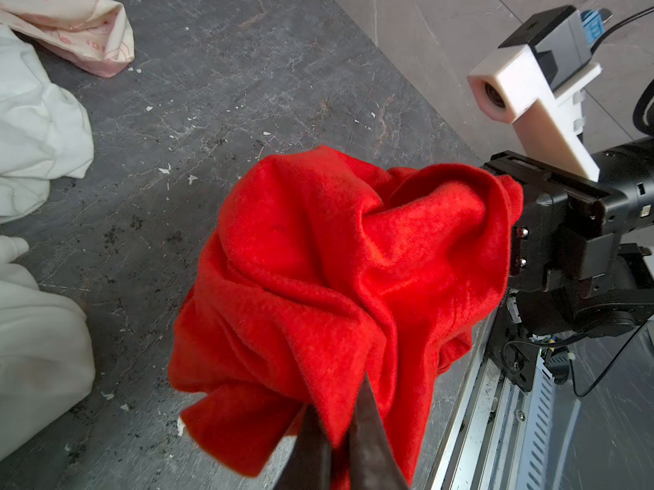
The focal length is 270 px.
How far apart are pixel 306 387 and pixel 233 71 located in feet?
1.330

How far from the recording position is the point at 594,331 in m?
0.293

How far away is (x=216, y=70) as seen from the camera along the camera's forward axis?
1.165 feet

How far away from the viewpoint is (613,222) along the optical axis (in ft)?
0.444

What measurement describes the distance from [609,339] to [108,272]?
0.724 m

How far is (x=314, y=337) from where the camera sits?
2.97 inches

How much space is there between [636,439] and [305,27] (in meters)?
0.812

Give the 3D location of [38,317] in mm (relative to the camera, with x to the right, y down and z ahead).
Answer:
(-173, 40, 177)

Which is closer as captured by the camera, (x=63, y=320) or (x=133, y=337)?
(x=63, y=320)

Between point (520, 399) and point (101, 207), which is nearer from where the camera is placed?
point (101, 207)

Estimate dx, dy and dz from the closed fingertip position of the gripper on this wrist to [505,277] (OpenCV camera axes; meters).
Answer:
(0.059, -0.036, -0.001)

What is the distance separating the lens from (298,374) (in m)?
0.079

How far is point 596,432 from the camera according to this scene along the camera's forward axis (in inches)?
14.20

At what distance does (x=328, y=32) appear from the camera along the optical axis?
51.1cm

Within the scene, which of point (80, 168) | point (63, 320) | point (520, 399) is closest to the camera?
point (63, 320)

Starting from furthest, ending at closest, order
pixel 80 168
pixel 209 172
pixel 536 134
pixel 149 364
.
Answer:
pixel 209 172, pixel 80 168, pixel 149 364, pixel 536 134

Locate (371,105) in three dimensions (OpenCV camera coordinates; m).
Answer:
(0.080, -0.229, 0.468)

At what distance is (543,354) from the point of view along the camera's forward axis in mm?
394

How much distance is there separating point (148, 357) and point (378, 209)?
0.210 m

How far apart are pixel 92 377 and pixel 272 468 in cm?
13.8

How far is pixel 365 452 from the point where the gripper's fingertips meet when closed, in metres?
0.033

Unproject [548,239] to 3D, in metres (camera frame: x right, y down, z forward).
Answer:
(0.134, -0.003, 0.157)

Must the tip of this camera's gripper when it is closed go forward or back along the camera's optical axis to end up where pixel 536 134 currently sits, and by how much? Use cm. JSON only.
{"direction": "forward", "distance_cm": 6.0}

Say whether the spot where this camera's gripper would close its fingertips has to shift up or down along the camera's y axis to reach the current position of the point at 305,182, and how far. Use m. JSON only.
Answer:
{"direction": "up", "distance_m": 0.068}

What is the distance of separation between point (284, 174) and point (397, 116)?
0.461 metres

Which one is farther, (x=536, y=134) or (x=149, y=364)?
(x=149, y=364)

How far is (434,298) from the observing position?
0.098 meters
